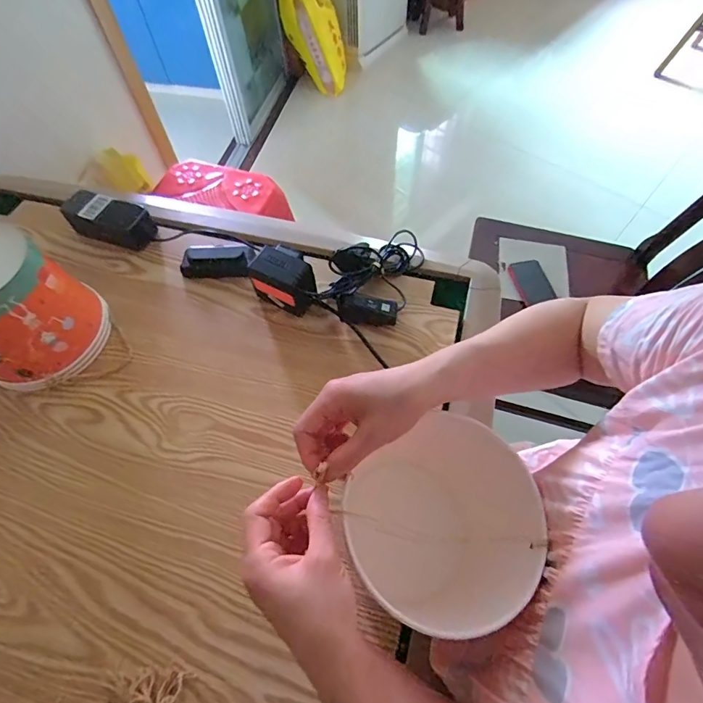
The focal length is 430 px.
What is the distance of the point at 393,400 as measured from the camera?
325 millimetres

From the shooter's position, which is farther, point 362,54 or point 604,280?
point 362,54

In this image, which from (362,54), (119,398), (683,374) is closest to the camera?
(683,374)

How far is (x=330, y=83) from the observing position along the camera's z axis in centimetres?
215.4

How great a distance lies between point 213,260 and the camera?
62.3 centimetres

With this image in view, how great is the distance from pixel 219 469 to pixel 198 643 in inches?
6.41

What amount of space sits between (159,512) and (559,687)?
0.393m

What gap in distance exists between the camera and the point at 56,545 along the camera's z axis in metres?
0.459

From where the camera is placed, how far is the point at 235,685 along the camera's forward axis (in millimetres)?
402

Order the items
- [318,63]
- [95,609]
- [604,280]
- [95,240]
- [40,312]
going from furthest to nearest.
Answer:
[318,63], [604,280], [95,240], [40,312], [95,609]

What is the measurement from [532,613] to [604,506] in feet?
0.327

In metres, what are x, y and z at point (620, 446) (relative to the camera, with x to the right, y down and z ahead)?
(0.194, 0.068, 0.316)

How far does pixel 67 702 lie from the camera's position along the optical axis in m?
0.393

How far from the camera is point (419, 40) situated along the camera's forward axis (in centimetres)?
237.4

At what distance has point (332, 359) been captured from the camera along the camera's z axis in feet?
1.856

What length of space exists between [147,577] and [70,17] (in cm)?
124.7

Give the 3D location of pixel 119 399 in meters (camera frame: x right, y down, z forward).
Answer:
(-0.291, 0.059, 0.542)

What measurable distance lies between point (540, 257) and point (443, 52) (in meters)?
1.926

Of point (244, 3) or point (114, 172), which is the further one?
point (244, 3)

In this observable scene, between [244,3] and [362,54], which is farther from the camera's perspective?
[362,54]

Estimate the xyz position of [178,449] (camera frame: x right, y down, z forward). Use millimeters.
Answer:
(-203, 114, 508)

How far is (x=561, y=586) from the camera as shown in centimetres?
31.0

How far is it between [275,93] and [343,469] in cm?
227.8
